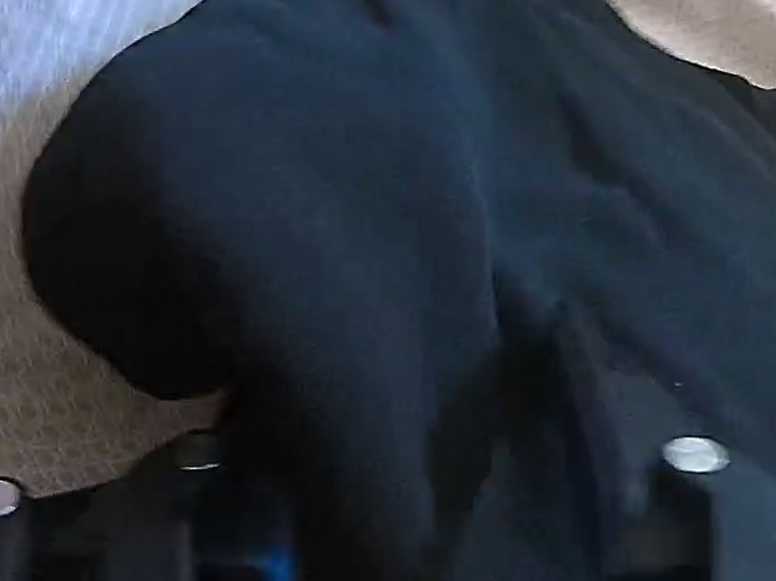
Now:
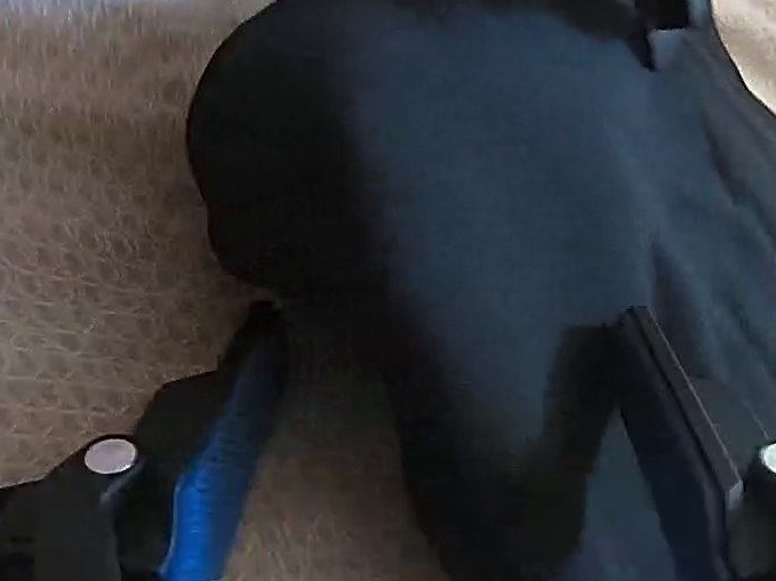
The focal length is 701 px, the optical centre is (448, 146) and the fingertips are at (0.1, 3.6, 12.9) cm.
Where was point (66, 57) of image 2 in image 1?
out of view
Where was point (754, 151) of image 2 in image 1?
[632, 115]
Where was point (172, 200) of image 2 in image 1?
[0, 311]
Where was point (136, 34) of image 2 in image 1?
out of view
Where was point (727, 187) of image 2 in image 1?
[594, 168]
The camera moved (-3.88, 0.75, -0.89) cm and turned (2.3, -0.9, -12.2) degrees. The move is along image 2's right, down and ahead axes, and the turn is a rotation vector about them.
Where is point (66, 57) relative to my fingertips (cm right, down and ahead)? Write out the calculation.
In image 1: out of view, so can't triangulate
Estimated depth ~ 11.9 cm
Right of the camera ~ -7.3 cm
Down from the camera ~ -1.7 cm
Offset = (right, down, depth) - fingertips = (-7.3, -1.7, 11.9) - (0.1, 3.6, 12.9) = (-7.4, -5.3, -1.0) cm
Would closing now pinch that exact spot? no
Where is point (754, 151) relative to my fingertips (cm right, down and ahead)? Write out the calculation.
In image 1: (632, 115)
Lens distortion: too large to triangulate
Estimated depth ~ 18.4 cm
Right of the camera ~ 8.6 cm
Down from the camera ~ 0.1 cm
Offset = (right, down, depth) - fingertips = (8.6, 0.1, 18.4) - (0.1, 3.6, 12.9) = (8.5, -3.5, 5.5) cm
Would closing now pinch that exact spot? no
